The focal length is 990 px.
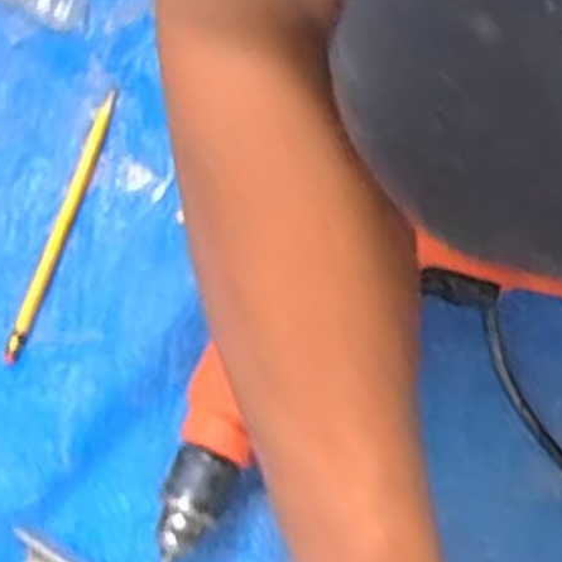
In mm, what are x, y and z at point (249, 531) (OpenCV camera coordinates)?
(-16, 128, 527)

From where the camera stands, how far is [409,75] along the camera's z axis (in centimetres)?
22.6

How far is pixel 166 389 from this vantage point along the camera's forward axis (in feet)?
1.758

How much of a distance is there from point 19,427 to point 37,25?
0.236m

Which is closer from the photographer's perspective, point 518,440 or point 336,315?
point 336,315

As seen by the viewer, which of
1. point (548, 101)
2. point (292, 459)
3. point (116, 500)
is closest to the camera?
point (548, 101)

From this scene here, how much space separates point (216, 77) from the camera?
0.296 metres

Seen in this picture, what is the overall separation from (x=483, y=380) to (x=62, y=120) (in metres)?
0.282

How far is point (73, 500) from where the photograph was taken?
52.4 centimetres

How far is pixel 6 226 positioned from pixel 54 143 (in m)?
0.056

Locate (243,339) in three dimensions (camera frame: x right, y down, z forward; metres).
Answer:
(-0.013, 0.019, 0.336)

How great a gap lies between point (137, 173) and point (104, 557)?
20.7cm

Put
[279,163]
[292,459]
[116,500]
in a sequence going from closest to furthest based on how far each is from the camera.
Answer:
[279,163]
[292,459]
[116,500]

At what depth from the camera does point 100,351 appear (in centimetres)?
54.0

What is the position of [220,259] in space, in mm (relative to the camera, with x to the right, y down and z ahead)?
(-20, -7, 329)

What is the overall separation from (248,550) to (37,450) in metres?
0.120

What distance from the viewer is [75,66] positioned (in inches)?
22.89

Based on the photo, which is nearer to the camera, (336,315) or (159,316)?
(336,315)

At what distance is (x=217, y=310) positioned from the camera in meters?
0.337

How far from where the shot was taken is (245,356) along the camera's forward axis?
0.339m

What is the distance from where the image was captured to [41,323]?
0.546 m

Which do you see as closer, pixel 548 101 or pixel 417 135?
pixel 548 101

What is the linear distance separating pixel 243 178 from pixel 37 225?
0.279 m
